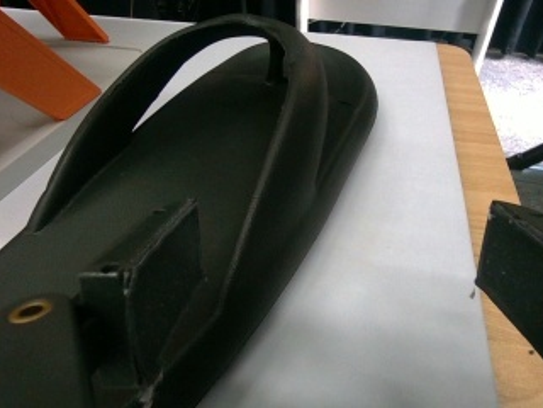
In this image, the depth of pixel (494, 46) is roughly 1.709 m.
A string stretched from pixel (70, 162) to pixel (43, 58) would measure 0.092 m.
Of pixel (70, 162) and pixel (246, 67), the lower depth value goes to pixel (70, 162).
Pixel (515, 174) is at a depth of 1.093 m.
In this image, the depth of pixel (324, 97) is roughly 0.165 m.
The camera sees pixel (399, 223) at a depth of 0.170 m.
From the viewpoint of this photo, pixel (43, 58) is 0.205 m away.
